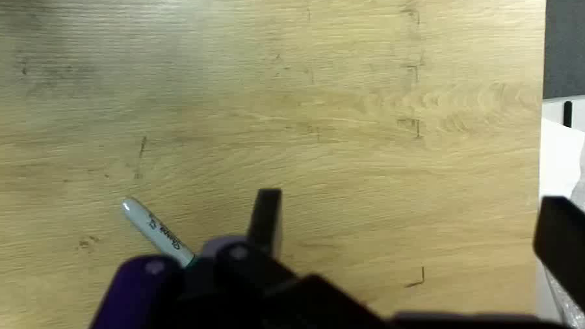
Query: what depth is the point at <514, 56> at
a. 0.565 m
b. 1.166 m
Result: a
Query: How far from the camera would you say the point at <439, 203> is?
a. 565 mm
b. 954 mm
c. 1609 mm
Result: a
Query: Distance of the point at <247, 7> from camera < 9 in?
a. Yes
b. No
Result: b
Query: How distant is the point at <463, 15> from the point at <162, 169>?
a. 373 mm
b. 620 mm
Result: a
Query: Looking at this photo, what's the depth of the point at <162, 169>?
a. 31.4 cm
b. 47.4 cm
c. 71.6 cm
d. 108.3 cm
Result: b
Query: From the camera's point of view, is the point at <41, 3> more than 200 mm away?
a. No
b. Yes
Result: b
